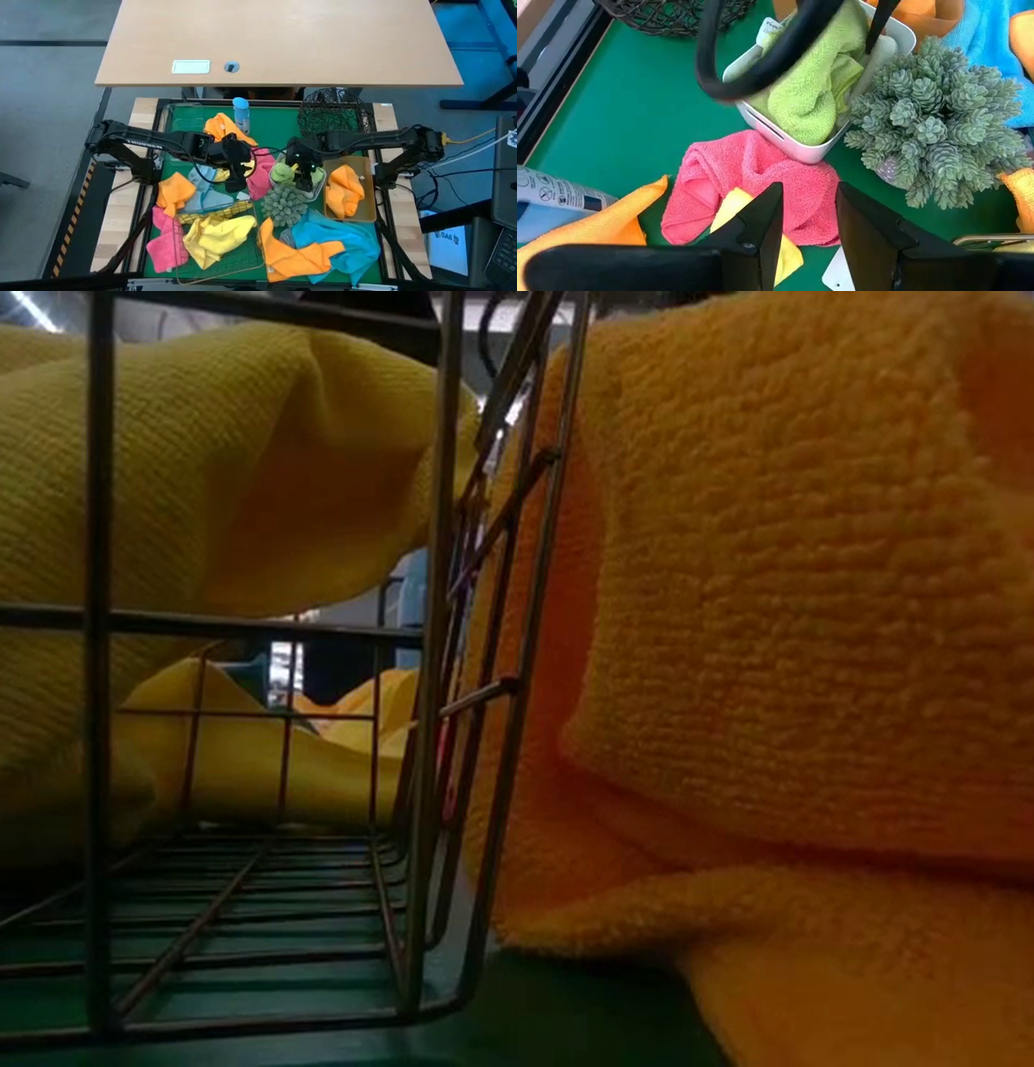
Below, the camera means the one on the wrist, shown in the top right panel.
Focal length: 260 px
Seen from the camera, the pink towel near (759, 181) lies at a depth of 0.268 metres.
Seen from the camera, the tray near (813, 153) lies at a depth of 0.268 metres.
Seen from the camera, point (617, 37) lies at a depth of 0.409 metres.
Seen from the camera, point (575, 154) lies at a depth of 0.340 metres.
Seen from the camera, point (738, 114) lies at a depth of 0.352 metres.
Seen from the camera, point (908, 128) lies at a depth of 0.216 metres.
